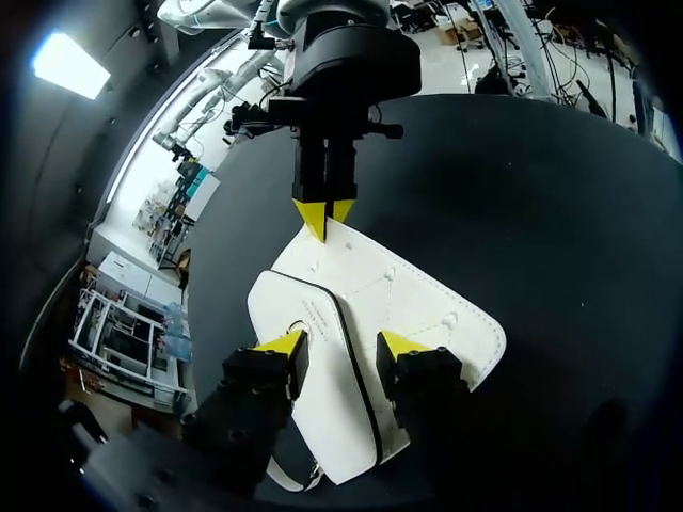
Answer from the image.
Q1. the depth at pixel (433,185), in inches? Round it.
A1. Pixel (433,185) lies at roughly 8 inches from the camera.

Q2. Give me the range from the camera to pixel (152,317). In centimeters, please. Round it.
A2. The distance from the camera to pixel (152,317) is 278 centimeters.

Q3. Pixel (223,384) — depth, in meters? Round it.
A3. Seen from the camera, pixel (223,384) lies at a depth of 0.07 meters.

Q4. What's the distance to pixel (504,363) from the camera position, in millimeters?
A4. Seen from the camera, pixel (504,363) lies at a depth of 102 millimeters.

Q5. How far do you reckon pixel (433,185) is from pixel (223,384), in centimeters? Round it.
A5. The actual distance between pixel (433,185) and pixel (223,384) is close to 23 centimeters.

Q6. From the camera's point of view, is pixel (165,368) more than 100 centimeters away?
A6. yes

